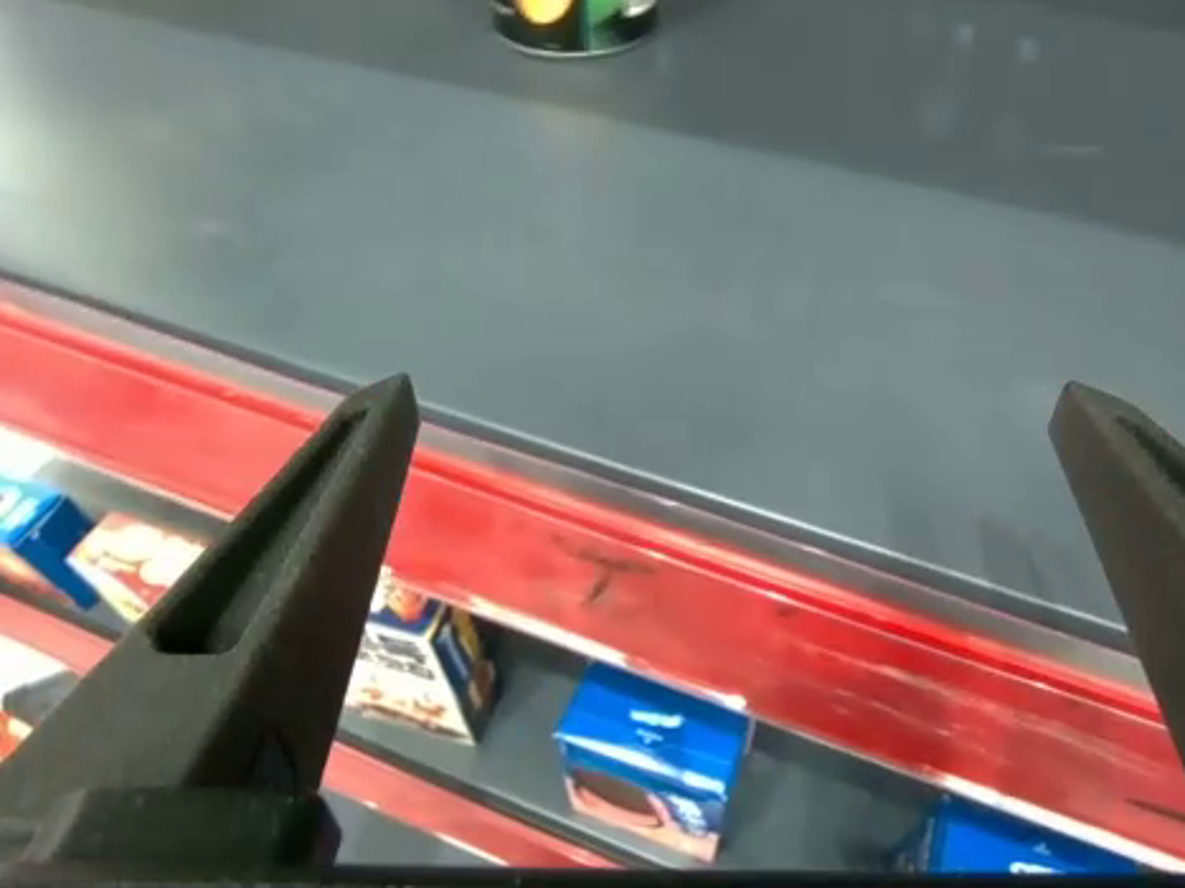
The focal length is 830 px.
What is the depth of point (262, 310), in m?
0.210
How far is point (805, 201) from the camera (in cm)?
24.2
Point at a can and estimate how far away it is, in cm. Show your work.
Position in the image: (564, 13)
Endpoints: (493, 16), (655, 16)
Size in pixels = 655 − 493 = 162 px
Real size ≈ 5.9 cm
Distance from the camera = focal length × real size ÷ size in pixels = 830 × 5.9 ÷ 162 = 30.2 cm
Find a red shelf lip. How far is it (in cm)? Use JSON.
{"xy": [1036, 737], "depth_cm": 16.5}
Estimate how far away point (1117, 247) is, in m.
0.233
